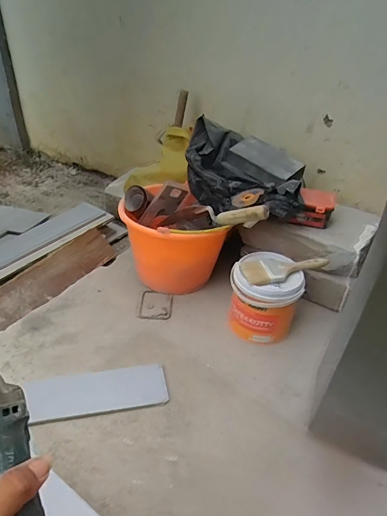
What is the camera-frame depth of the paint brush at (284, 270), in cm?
87.4
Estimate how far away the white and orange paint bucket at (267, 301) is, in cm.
91.5
